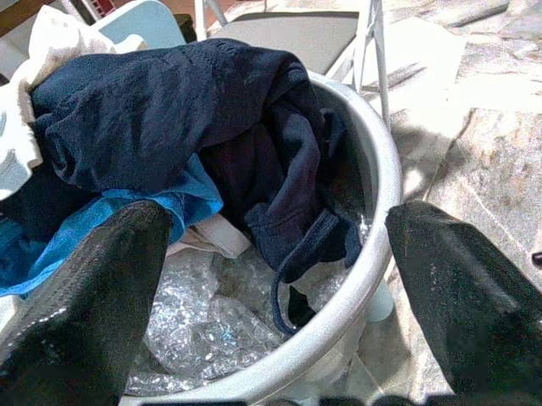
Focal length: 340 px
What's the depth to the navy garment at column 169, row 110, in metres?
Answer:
Roughly 0.16 metres.
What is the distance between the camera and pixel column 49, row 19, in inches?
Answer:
Roughly 7 inches.
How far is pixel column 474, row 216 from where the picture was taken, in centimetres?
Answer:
Roughly 79 centimetres.
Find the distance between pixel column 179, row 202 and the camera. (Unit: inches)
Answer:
Roughly 8 inches.
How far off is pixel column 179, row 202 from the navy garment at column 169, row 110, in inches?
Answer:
Roughly 2 inches.
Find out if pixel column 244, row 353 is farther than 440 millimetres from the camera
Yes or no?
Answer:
No.
